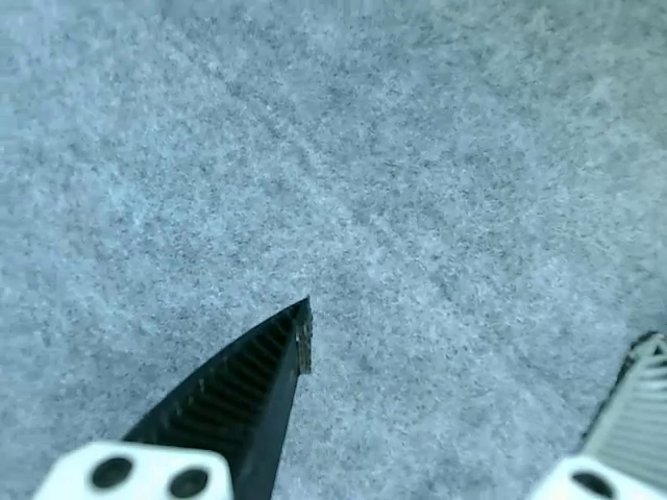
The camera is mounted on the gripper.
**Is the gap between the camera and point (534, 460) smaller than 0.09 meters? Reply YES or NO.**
NO

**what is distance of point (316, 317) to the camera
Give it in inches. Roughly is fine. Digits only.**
6

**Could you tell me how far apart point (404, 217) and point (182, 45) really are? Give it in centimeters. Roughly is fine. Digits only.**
9

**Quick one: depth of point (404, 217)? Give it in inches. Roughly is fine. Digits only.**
6

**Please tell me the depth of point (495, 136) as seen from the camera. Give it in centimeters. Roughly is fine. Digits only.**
15

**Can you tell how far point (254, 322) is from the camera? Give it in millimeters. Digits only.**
155

